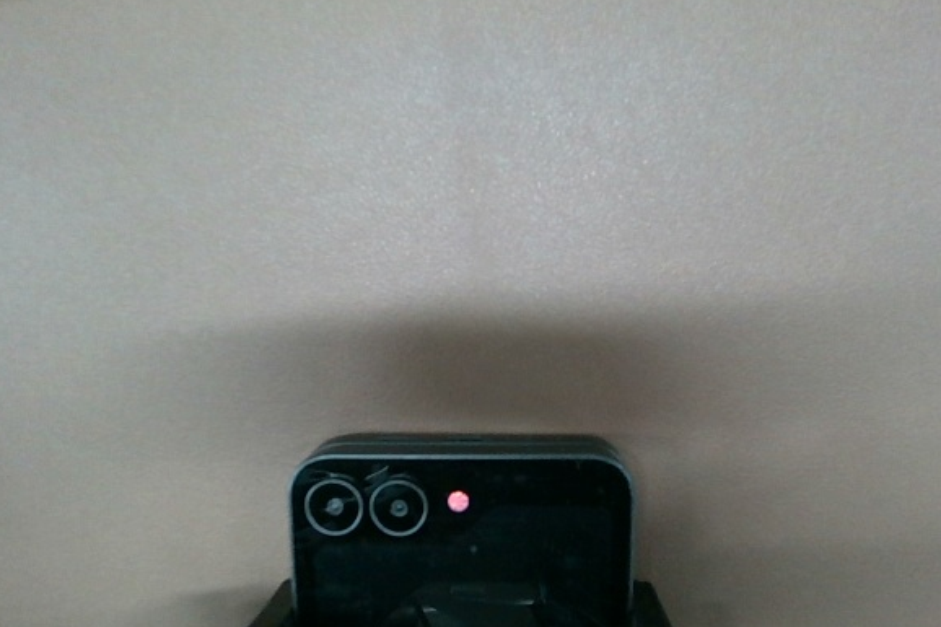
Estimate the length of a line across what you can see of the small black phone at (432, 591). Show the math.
Real size ~ 7.1 cm
Edges: (295, 591), (630, 591)
Apparent size = 630 - 295 = 335 px
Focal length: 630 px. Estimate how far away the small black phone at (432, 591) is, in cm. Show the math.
Distance from the camera = focal length * real size / apparent size = 630 * 7.1 / 335 = 13.4 cm
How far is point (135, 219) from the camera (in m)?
0.14
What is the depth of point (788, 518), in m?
0.14
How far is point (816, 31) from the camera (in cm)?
12.6
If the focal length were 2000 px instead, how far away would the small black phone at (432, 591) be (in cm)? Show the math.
Distance from the camera = focal length * real size / apparent size = 2000 * 7.1 / 335 = 42.4 cm
